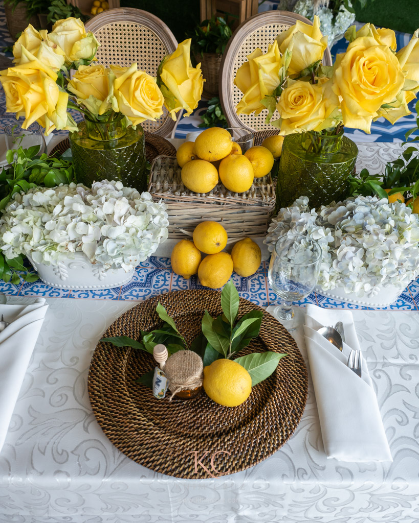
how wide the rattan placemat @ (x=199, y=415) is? Around 12.8 inches.
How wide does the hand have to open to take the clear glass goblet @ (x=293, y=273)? Around 3.3 inches.
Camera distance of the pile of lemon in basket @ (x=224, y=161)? Around 40.8 inches.
